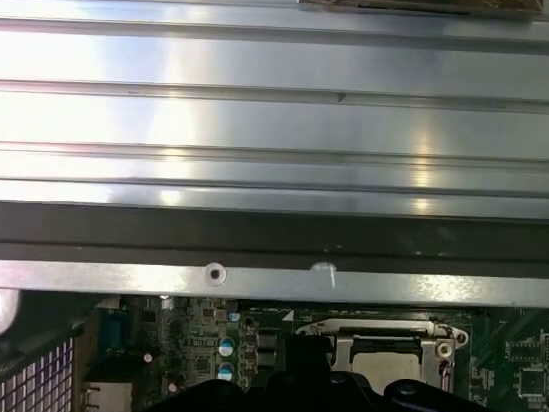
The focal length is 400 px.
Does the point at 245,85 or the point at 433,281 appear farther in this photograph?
the point at 245,85

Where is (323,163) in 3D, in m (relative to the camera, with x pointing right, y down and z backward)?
(0.033, -0.029, -0.268)

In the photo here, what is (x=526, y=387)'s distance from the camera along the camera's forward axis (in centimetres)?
23.8

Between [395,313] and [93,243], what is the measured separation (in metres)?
0.195

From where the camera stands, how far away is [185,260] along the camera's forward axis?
0.085 m

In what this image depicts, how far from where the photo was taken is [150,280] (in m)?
0.086

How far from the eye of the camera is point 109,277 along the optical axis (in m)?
0.086

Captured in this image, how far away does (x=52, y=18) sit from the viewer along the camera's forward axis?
0.251m

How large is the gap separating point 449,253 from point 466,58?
0.227 meters

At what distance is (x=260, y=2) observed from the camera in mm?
259

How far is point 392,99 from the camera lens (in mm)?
266

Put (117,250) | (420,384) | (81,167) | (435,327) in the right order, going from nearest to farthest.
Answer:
(117,250), (420,384), (435,327), (81,167)

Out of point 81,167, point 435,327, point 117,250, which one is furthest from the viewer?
point 81,167

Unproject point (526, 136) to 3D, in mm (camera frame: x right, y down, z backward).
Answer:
(174, -48, -267)

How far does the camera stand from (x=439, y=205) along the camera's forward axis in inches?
10.48

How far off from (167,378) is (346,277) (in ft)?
0.616

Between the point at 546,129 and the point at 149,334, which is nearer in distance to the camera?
the point at 149,334

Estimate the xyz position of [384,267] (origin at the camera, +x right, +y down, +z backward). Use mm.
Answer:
(24, 13, -85)

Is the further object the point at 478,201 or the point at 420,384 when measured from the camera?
the point at 478,201

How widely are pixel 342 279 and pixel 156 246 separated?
0.041m

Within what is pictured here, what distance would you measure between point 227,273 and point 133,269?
20 mm

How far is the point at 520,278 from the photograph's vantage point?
86 millimetres

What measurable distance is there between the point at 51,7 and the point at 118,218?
0.237 metres
